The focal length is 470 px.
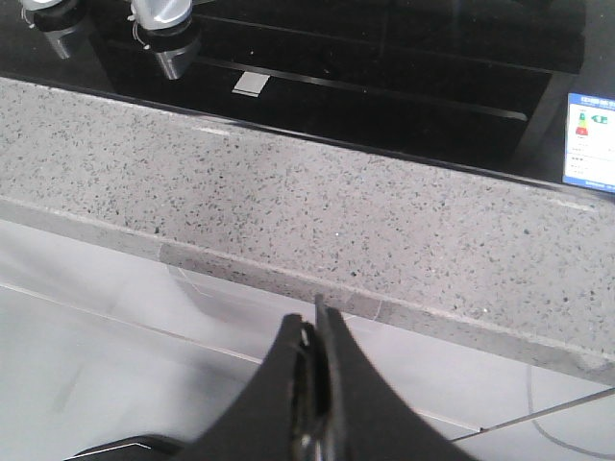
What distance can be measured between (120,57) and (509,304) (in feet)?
0.960

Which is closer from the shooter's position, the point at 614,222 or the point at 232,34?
the point at 614,222

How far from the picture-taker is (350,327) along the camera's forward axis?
262 mm

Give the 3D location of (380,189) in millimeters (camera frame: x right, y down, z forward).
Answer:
(44, -17, 273)

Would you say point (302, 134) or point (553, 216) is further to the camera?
point (302, 134)

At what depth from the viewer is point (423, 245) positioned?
0.834ft

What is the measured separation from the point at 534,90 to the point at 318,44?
0.142 metres

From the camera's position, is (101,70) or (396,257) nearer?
(396,257)

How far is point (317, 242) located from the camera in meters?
0.259

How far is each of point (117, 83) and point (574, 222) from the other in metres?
0.293

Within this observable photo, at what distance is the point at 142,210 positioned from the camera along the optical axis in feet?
0.901

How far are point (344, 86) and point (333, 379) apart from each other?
9.96 inches

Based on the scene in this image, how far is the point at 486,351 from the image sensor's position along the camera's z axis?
0.793ft

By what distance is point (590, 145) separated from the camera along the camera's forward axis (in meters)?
0.271

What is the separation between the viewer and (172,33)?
0.331 metres

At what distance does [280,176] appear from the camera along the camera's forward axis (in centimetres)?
28.1

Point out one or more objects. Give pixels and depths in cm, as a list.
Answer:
- sticker [591,143]: 27.2 cm

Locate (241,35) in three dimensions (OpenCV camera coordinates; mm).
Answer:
(-44, -129, 334)
